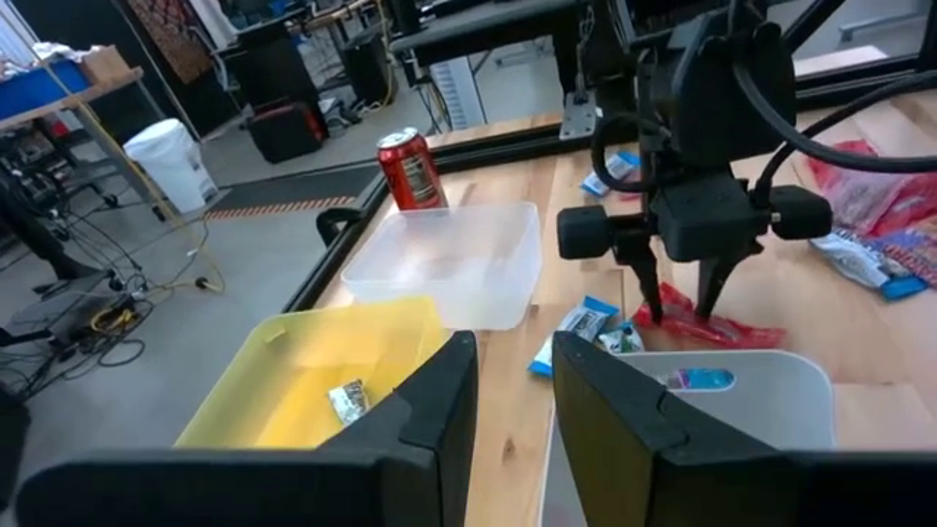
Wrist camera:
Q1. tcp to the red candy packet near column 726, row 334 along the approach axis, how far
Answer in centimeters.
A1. Looks like 22.9 cm.

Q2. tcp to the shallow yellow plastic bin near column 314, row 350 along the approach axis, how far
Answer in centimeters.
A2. Looks like 31.7 cm.

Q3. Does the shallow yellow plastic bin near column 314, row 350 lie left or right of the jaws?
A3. I'd say left.

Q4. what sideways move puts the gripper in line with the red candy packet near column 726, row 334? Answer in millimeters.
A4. 185 mm to the right or so.

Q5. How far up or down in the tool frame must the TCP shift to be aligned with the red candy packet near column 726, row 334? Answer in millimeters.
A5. In the gripper frame, the vertical correction needed to align with the red candy packet near column 726, row 334 is 117 mm down.

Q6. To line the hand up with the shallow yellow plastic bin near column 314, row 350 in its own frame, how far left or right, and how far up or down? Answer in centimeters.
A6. It's 16.9 cm to the left and 18.2 cm down.

